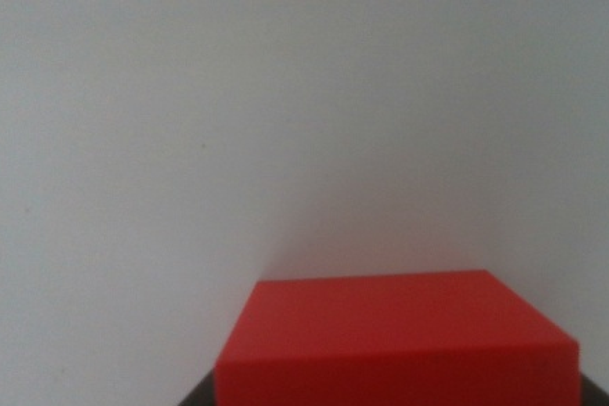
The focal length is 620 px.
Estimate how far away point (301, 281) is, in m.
0.13
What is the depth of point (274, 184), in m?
0.13
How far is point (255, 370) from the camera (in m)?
0.09
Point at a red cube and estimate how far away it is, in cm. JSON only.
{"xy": [397, 381], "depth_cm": 9.1}
